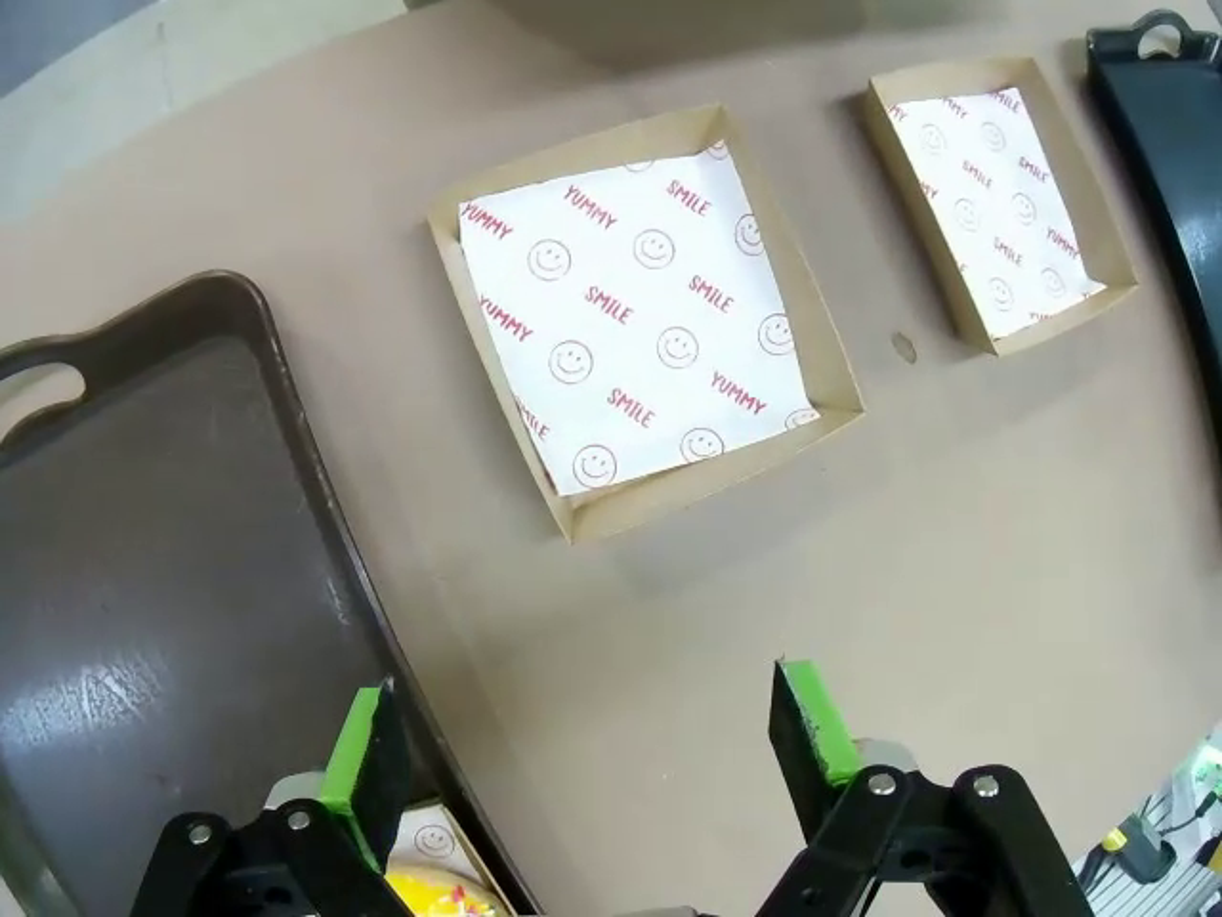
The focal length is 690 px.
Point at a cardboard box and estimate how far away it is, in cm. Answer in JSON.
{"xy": [596, 514], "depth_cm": 27.2}
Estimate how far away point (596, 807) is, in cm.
28.2
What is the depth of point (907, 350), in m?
0.303
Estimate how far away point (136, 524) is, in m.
0.255
